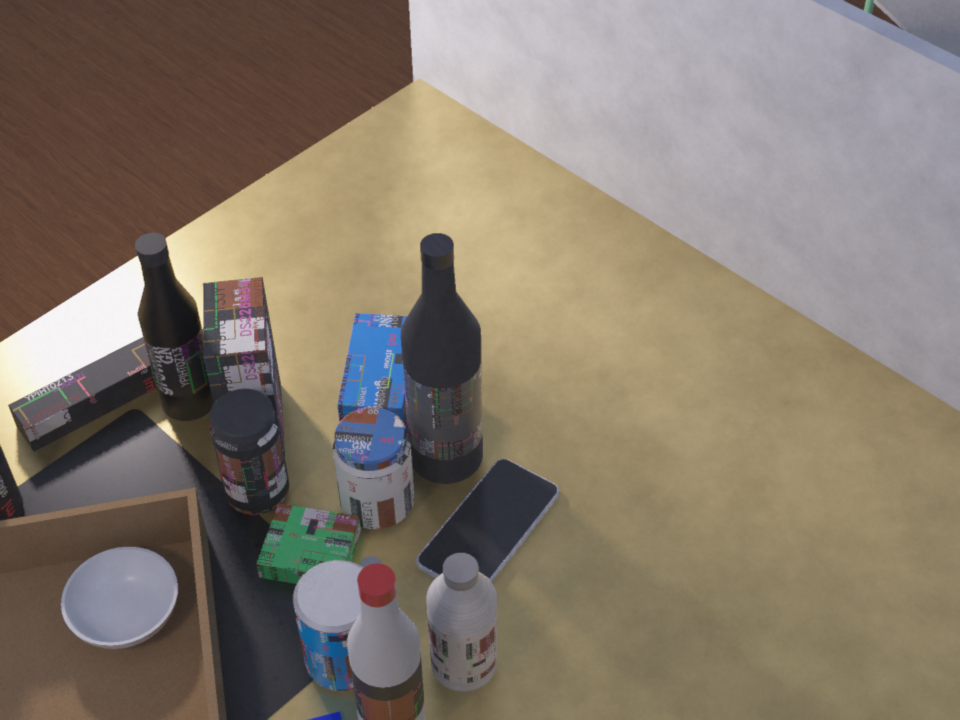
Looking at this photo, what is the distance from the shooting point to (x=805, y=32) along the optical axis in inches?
55.98

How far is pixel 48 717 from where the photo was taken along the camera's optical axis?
1333 mm

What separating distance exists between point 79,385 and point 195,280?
21.3 cm

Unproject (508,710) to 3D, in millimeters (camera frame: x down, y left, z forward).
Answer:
(316, -26, 1337)

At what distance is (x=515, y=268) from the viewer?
1708mm

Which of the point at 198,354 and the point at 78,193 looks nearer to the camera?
the point at 198,354

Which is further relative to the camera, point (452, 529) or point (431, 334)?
point (452, 529)

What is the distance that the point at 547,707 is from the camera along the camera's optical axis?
1.338 metres

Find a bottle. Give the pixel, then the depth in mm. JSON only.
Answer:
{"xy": [462, 625], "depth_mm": 1267}

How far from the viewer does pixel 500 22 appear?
1753 mm

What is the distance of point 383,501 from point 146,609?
24.5 centimetres

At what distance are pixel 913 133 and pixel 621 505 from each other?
456 millimetres

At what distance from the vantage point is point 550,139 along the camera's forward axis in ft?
5.942

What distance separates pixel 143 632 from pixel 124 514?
0.113m

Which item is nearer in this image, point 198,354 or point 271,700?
point 271,700

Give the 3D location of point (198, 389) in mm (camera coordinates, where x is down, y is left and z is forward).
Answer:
(31, 292, 1535)

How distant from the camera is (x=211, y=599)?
1.385 meters

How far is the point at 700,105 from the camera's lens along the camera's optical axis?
1585 mm
